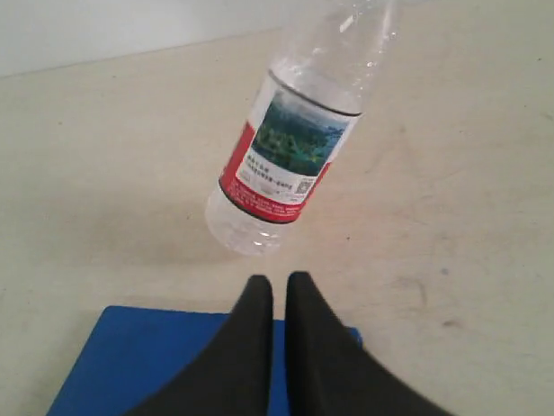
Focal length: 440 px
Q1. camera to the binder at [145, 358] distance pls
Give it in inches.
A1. Roughly 11.9 inches

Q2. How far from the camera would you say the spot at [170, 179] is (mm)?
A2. Roughly 436 millimetres

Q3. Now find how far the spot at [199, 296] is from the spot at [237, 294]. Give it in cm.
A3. Roughly 3.1 centimetres

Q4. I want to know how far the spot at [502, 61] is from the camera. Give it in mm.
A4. Roughly 411 millimetres

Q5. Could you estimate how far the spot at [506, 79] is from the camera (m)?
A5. Roughly 0.394 metres

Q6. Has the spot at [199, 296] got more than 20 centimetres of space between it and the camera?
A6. Yes

